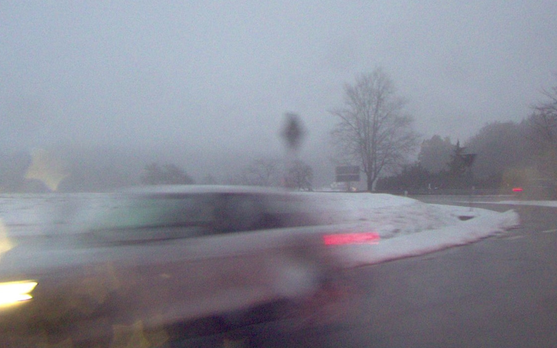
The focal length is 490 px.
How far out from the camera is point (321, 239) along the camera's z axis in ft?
16.4

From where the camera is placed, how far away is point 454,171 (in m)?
73.6

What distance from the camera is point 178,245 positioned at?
4.07m

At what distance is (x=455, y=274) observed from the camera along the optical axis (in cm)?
814

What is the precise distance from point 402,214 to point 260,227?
14196 mm

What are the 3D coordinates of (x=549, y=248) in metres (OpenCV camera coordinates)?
(6.31, 1.67, 11.13)

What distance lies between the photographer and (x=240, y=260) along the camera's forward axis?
14.3 ft

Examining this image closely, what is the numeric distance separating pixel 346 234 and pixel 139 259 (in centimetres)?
227

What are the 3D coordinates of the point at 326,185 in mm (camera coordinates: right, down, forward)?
(531, 118, 5393)

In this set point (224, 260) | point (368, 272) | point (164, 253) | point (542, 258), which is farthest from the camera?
point (542, 258)

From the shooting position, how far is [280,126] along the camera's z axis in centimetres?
926

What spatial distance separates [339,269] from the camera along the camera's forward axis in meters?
5.05

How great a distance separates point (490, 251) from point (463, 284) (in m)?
3.95

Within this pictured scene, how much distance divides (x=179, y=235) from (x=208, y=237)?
260mm

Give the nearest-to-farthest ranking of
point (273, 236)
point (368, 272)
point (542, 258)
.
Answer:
point (273, 236)
point (368, 272)
point (542, 258)

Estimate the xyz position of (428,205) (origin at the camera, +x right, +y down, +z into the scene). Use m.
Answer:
(6.83, 1.38, 21.95)

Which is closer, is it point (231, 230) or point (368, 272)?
point (231, 230)

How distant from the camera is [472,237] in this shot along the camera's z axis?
13.4 meters

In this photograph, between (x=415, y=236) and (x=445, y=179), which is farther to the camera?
(x=445, y=179)

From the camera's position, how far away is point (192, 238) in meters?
4.21

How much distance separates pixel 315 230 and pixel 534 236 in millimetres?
10502

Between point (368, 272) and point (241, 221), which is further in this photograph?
point (368, 272)

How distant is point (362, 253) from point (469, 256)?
5.83 metres
